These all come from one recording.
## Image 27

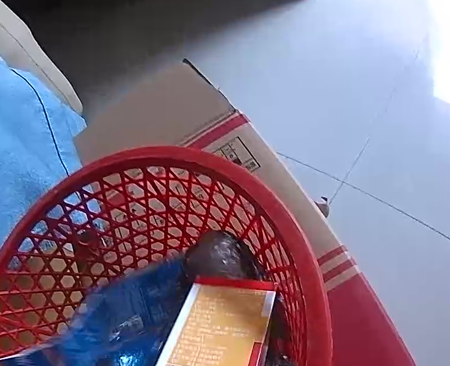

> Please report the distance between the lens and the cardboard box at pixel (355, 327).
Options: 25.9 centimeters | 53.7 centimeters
25.9 centimeters
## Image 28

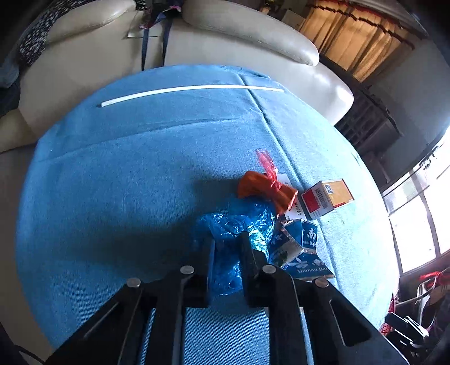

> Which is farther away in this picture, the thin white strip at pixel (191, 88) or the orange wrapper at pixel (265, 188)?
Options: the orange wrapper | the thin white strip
the thin white strip
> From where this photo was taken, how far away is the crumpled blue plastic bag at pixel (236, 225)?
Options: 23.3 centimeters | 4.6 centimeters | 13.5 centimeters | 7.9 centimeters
13.5 centimeters
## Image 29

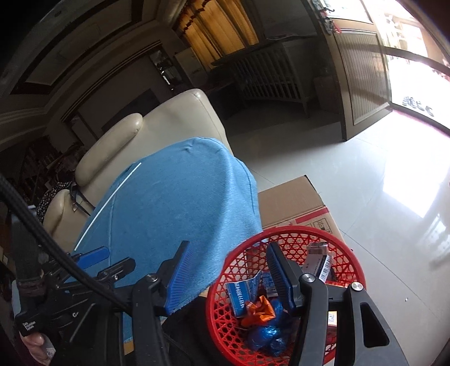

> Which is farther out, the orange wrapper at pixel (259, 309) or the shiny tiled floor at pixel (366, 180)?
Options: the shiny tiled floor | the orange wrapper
the shiny tiled floor
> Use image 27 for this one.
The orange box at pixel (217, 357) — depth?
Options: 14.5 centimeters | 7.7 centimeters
14.5 centimeters
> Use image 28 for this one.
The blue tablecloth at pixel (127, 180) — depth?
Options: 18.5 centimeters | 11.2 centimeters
18.5 centimeters
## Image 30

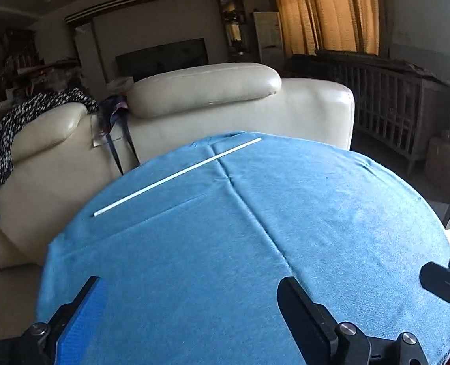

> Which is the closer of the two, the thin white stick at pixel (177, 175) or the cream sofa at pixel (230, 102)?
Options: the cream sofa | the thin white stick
the thin white stick
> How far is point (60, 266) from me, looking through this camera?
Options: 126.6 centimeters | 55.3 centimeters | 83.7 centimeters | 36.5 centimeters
36.5 centimeters
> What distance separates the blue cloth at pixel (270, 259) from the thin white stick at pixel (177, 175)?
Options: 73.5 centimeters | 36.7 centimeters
36.7 centimeters
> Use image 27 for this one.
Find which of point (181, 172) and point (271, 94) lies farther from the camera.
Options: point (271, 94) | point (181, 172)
point (271, 94)
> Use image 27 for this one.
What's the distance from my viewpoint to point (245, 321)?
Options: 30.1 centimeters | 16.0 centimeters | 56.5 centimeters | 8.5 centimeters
16.0 centimeters
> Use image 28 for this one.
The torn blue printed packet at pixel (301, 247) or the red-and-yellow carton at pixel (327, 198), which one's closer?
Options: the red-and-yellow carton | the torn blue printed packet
the torn blue printed packet
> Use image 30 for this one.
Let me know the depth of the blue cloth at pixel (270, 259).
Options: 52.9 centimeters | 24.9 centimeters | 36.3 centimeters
36.3 centimeters
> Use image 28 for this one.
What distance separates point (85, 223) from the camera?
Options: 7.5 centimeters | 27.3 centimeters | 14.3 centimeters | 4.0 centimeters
14.3 centimeters
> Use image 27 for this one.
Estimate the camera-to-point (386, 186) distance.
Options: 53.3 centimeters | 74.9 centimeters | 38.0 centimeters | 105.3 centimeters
74.9 centimeters
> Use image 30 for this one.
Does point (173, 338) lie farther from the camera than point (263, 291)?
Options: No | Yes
No
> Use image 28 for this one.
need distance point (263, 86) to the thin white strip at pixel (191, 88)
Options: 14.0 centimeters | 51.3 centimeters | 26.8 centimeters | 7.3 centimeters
26.8 centimeters
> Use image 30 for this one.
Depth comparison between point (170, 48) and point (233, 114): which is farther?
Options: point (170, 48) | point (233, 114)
point (170, 48)
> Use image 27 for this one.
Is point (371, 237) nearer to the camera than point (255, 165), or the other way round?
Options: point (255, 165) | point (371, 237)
point (255, 165)
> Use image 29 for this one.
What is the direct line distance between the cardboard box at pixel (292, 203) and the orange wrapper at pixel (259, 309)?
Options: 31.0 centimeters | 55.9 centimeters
31.0 centimeters
